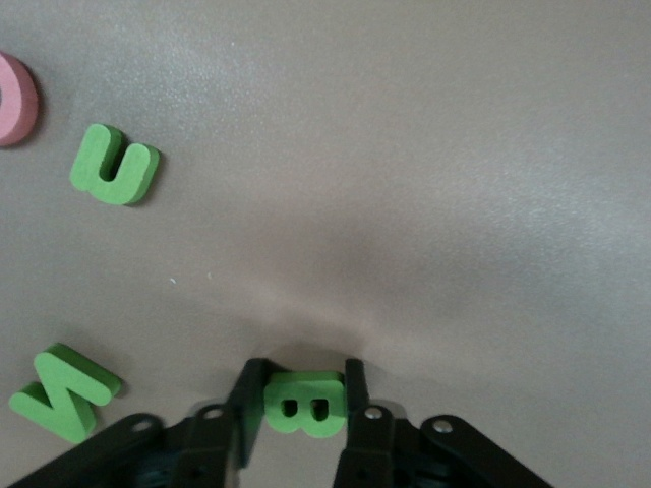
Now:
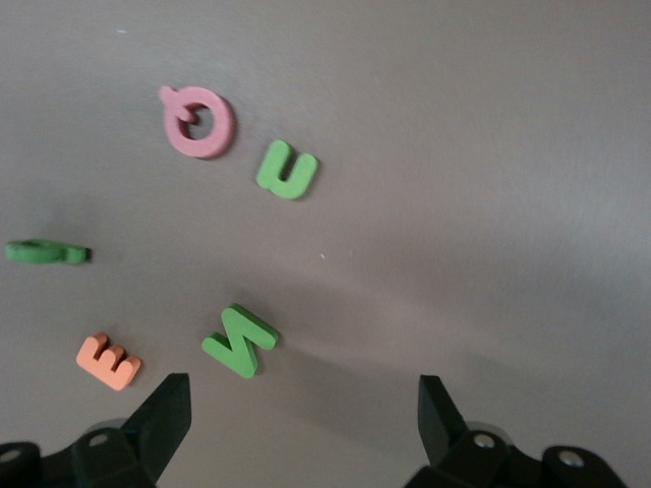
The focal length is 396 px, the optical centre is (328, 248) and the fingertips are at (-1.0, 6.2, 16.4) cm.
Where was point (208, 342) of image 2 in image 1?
[17, 398]
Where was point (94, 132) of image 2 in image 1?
out of view
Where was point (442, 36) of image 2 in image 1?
out of view
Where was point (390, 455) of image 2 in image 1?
out of view
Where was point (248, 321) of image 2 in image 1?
[72, 369]
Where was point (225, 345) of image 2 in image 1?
[42, 402]
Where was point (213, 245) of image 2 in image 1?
[21, 267]
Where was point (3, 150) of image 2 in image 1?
out of view
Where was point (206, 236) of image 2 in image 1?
[11, 254]
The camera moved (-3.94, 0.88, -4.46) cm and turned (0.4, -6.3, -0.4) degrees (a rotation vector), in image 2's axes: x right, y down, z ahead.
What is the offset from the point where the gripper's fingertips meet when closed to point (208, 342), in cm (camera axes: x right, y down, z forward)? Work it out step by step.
In image 1: (17, 398)
Lens distortion: small
With the camera's turn undone = (17, 398) rotated by (-0.4, 6.3, 0.4) degrees = (80, 388)
Parallax in x = 80 − 208 = -128 px
Pixels from centre = 80 − 328 = -248 px
Depth = (focal length × move right − pixels from centre × move ahead) ÷ parallax = (396 × (-3.94) − (-248) × (-4.46)) ÷ (-128) = (-1560.24 − 1106.08) ÷ (-128) = -2666.32 ÷ (-128) = 20.8 cm
Right of the camera = (x − centre x) × depth ÷ focal length = (208 − 328) × 20.8 ÷ 396 = -6.3 cm
Down from the camera = (y − centre y) × depth ÷ focal length = (342 − 248) × 20.8 ÷ 396 = 4.9 cm
From the fingertips = (right, down, depth) − fingertips = (-6.3, 4.9, 20.8) − (-1.0, 6.2, 16.4) = (-5.3, -1.3, 4.4) cm
Would the fingertips close on that exact spot? no
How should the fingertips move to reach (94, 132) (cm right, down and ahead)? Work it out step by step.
In image 1: out of view, so can't triangulate
Depth ≈ 20.1 cm
Right of the camera ≈ -12.1 cm
Down from the camera ≈ -6.0 cm
From the fingertips = (right, down, depth) − fingertips = (-12.1, -6.0, 20.1) − (-1.0, 6.2, 16.4) = (-11.1, -12.2, 3.7) cm
Would the fingertips close on that exact spot? no
